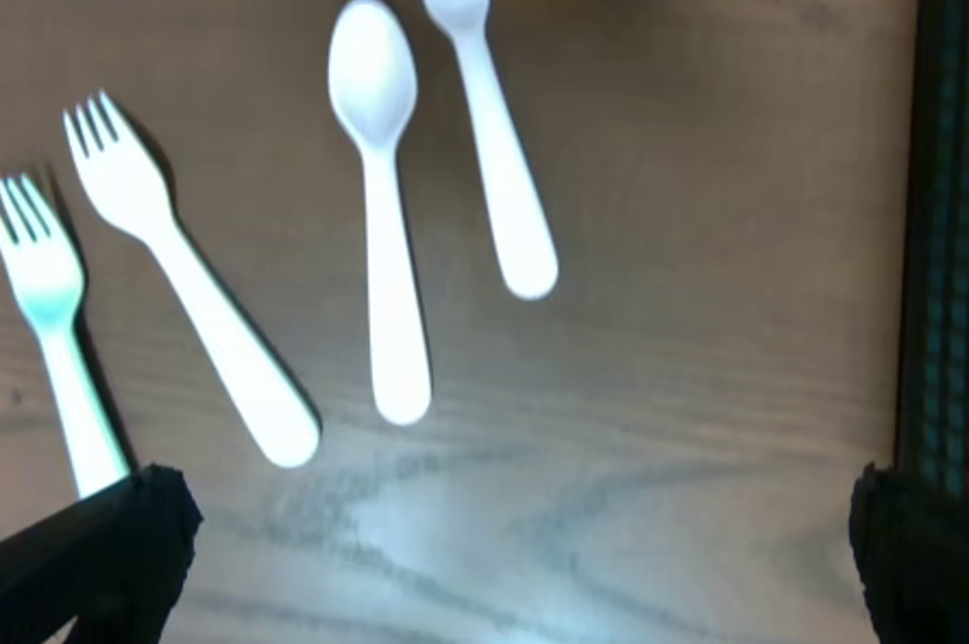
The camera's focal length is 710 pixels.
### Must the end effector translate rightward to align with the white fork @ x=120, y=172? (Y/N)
N

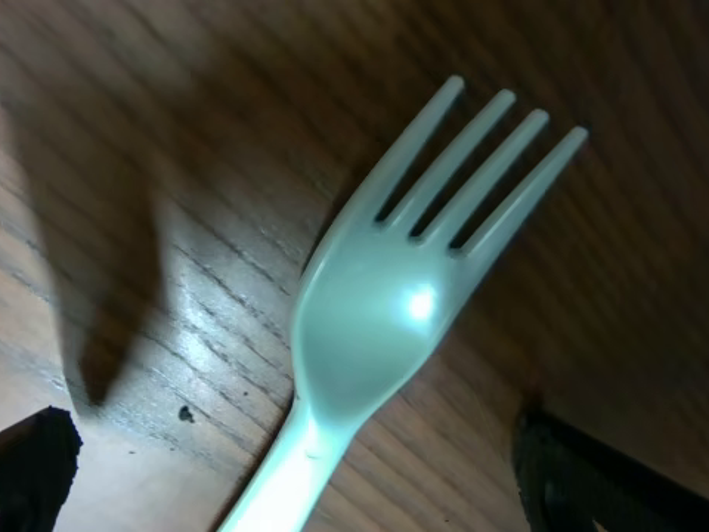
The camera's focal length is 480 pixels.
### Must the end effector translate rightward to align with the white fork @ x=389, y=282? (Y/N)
Y

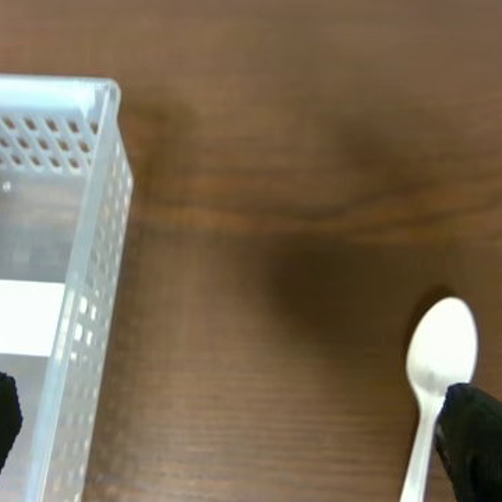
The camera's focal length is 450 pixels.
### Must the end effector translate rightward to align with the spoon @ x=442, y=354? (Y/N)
Y

